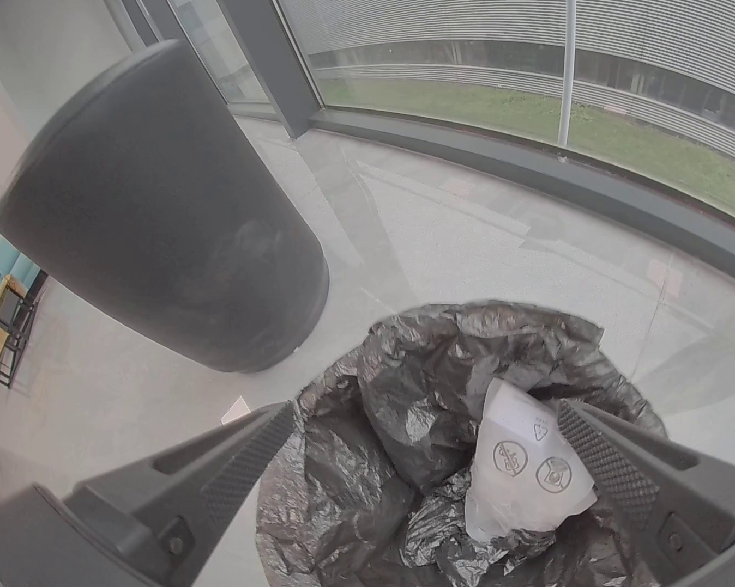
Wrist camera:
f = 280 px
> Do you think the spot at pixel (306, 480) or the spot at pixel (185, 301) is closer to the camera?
the spot at pixel (306, 480)
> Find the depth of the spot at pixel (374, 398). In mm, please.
around 167 millimetres
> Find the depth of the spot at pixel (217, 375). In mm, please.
around 513 millimetres
